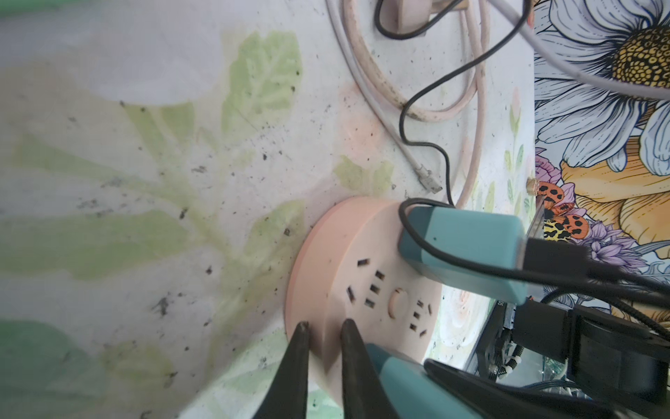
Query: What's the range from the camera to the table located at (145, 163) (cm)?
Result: Approximately 7.6cm
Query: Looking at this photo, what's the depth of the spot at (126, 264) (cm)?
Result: Approximately 7.4cm
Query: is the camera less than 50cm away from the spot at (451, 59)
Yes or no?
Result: Yes
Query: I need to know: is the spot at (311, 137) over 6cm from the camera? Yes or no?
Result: Yes
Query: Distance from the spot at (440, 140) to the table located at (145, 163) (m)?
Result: Approximately 0.203m
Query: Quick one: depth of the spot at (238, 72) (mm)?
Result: Approximately 92mm
